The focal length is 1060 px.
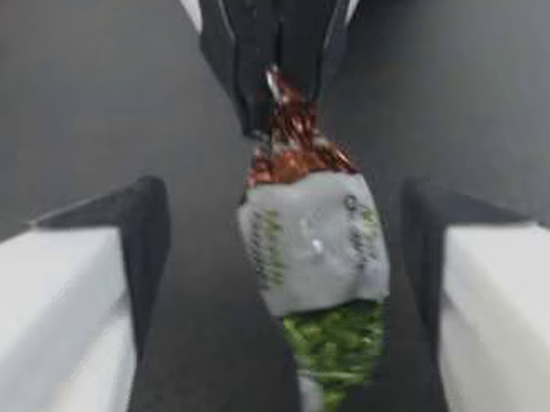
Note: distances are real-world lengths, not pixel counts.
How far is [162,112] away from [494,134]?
0.497 feet

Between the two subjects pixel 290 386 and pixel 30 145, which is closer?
pixel 290 386

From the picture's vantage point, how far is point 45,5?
0.562m

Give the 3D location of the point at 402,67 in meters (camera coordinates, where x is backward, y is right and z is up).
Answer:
(-0.496, 0.059, 0.065)

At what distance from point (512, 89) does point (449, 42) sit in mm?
44

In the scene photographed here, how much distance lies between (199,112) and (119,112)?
0.126ft

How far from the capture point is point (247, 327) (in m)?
0.403

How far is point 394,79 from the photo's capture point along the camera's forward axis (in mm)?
491

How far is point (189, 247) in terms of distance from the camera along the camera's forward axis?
17.07 inches

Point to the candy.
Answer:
(315, 247)

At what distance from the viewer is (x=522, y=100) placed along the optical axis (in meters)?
0.472

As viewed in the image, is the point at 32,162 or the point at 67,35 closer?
the point at 32,162

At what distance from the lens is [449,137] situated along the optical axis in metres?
0.461

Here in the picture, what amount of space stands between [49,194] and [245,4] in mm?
306

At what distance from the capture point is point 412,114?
474 millimetres

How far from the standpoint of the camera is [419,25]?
1.693ft

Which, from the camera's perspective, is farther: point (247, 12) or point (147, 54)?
point (147, 54)

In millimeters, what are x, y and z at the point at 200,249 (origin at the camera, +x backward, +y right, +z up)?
(-432, -30, -18)
